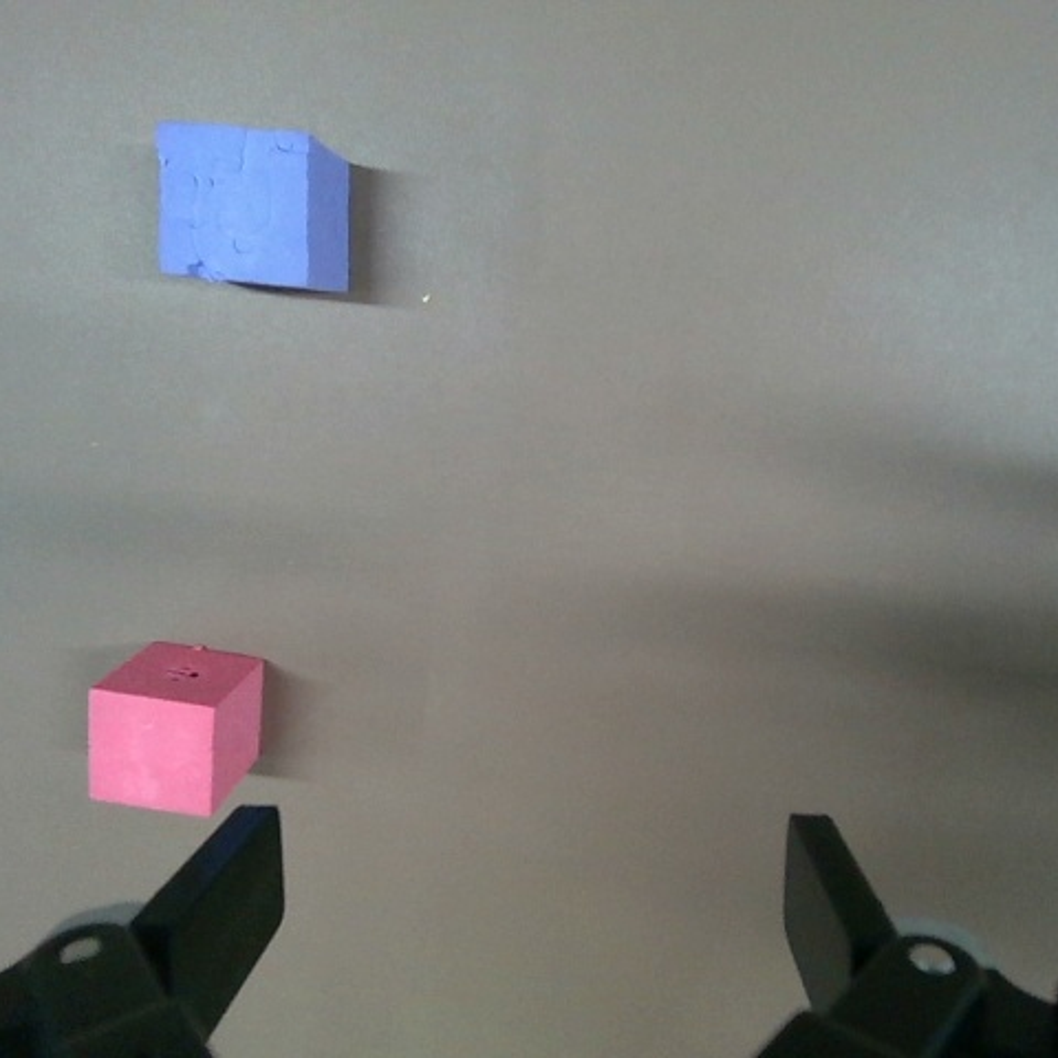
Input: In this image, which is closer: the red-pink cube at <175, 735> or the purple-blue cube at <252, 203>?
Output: The purple-blue cube
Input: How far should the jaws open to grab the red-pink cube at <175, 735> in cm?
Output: 8.5 centimetres
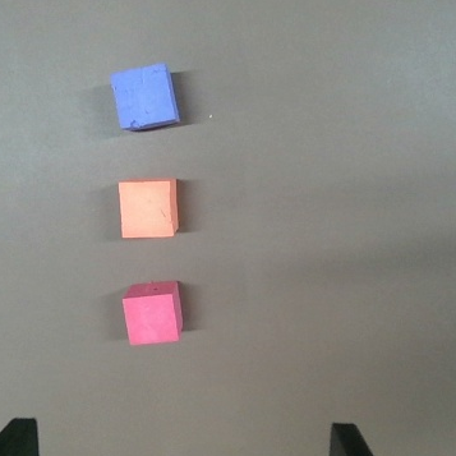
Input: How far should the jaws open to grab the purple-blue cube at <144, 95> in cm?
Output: 6.5 centimetres
